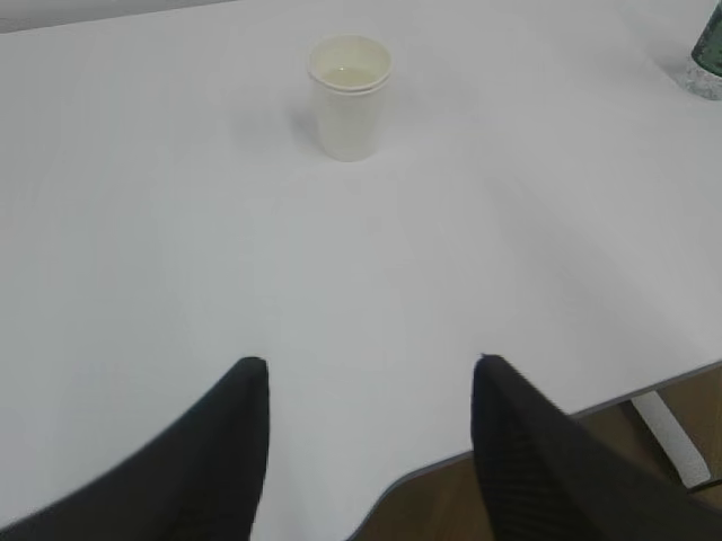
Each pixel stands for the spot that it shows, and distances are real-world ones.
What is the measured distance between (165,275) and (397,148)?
0.768 feet

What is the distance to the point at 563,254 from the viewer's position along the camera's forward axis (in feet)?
1.445

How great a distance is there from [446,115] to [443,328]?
243 mm

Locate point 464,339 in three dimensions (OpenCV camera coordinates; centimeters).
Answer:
(7.2, 6.2, 39.0)

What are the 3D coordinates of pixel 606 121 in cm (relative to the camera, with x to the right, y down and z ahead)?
(23.9, -12.8, 54.4)

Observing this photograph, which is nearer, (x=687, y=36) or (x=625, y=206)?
(x=625, y=206)

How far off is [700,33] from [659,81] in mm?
126

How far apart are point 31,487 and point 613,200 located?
1.545ft

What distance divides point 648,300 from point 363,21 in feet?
1.416

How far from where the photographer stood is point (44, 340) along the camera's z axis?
0.381 metres

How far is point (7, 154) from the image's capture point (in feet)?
1.618

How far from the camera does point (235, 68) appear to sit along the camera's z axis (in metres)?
0.582

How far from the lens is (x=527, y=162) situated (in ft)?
1.653

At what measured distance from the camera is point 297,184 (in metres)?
0.482

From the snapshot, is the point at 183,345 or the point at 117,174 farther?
the point at 117,174

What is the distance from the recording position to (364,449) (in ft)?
1.116

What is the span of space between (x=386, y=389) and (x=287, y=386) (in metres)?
0.065

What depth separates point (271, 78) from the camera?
22.54 inches

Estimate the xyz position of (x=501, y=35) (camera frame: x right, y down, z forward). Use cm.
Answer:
(15.9, -24.5, 63.2)

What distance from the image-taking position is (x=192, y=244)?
1.436 feet

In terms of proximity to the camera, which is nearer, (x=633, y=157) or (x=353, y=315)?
(x=353, y=315)

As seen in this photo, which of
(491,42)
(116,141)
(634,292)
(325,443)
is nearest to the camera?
(325,443)

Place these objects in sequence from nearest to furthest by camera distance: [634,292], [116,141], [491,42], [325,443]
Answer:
[325,443], [634,292], [116,141], [491,42]
